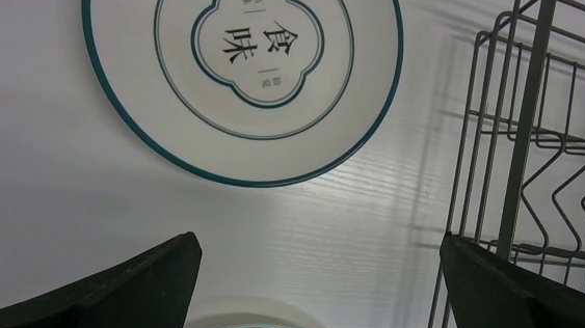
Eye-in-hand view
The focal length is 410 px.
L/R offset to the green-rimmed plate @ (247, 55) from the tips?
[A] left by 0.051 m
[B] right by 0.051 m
[A] left by 0.051 m
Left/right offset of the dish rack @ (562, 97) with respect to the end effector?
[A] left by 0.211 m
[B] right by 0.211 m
[B] right by 0.211 m
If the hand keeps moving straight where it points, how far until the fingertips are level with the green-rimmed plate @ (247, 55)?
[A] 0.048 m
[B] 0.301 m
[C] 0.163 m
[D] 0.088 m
[C] 0.163 m
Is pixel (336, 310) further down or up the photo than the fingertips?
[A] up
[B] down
[B] down
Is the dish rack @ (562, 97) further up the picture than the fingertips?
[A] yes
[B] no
[A] yes
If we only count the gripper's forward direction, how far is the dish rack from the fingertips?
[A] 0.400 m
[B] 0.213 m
[B] 0.213 m
